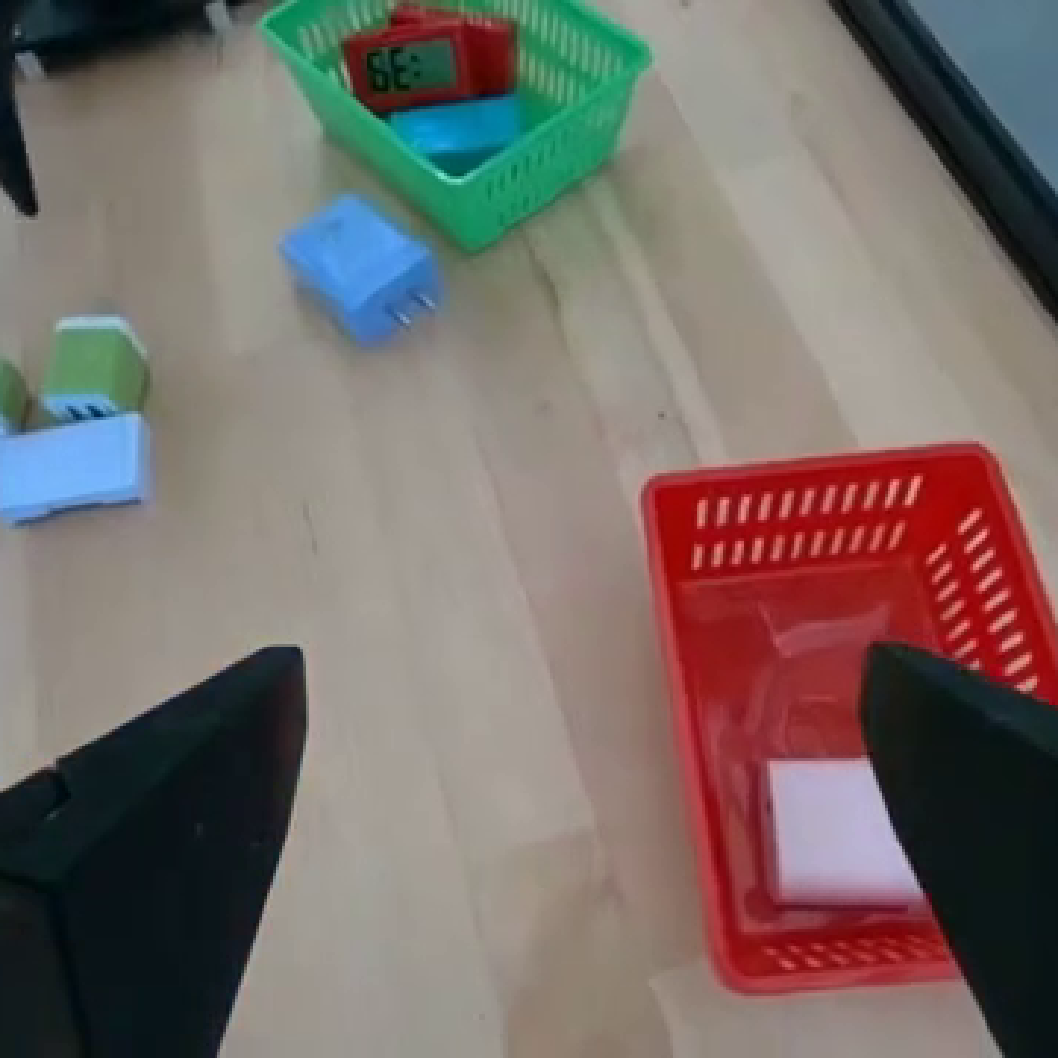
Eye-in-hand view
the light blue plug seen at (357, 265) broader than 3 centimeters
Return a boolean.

true

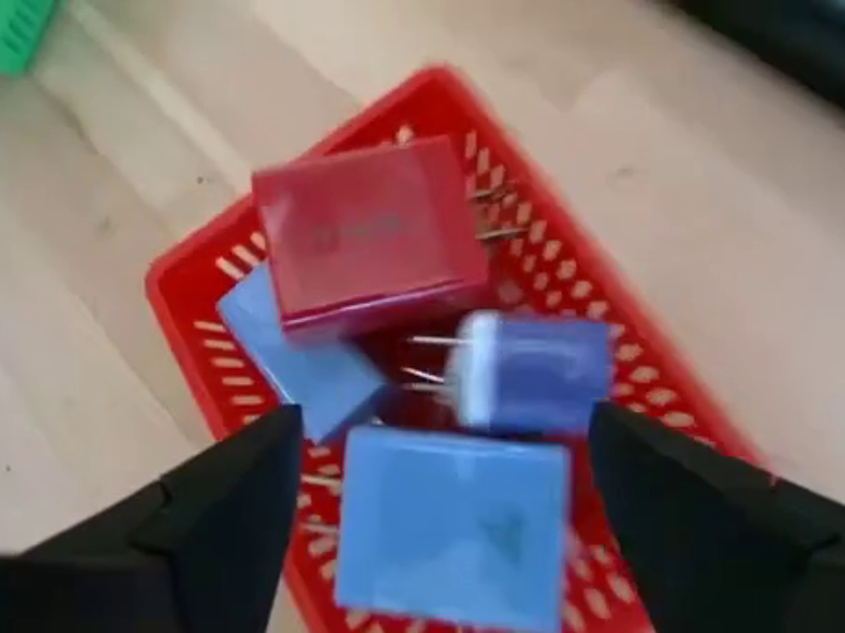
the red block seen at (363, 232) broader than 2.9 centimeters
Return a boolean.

true

